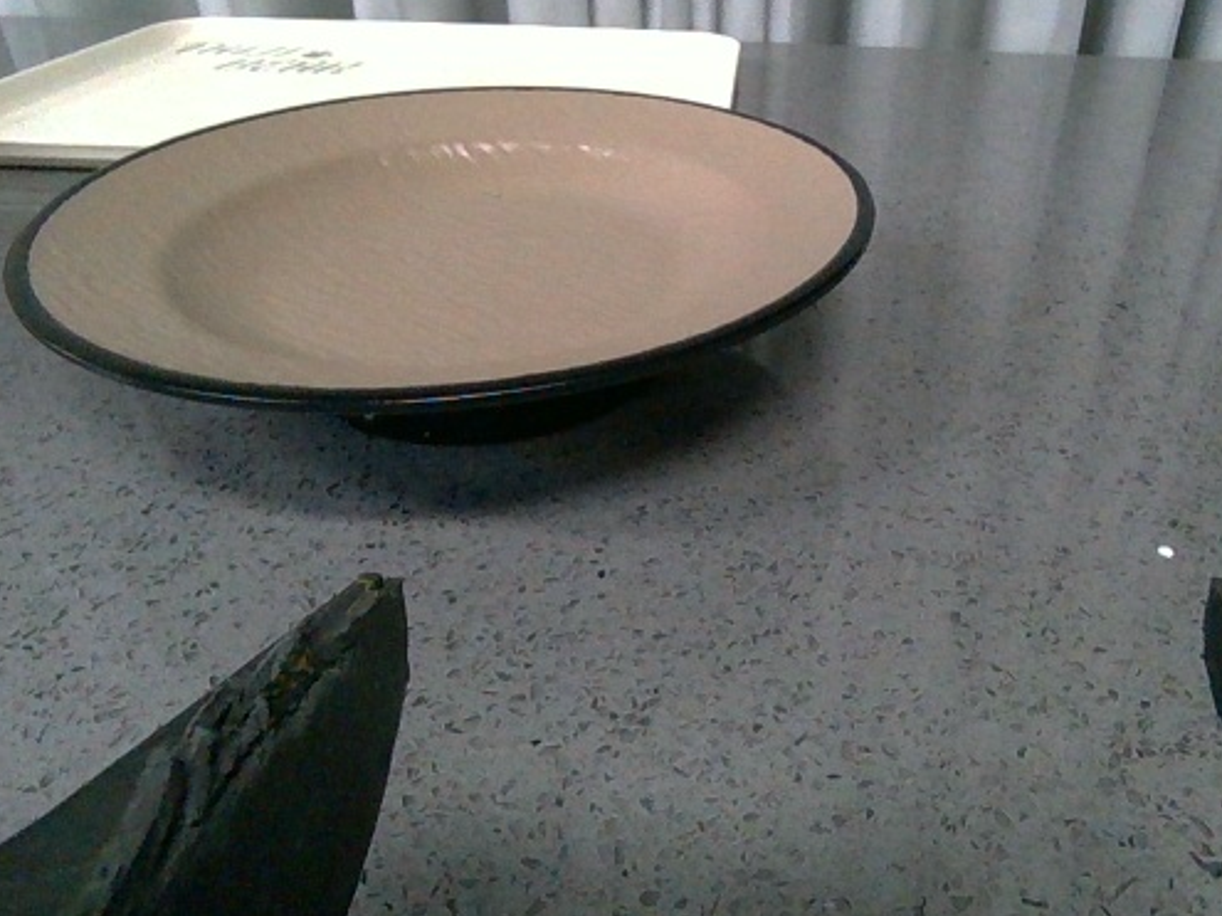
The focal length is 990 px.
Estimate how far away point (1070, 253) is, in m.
0.377
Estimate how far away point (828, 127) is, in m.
0.527
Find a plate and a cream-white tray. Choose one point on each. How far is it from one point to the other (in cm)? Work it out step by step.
Plate: pixel (433, 250), depth ≈ 31.6 cm
Cream-white tray: pixel (156, 82), depth ≈ 57.1 cm
Gap in the image plane ≈ 26.9 cm
Depth gap = 57.1 - 31.6 = 25.5 cm
Total distance = √(gap in the image plane² + depth gap²) = √(26.9² + 25.5²) = 37.1 cm
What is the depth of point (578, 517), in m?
0.231
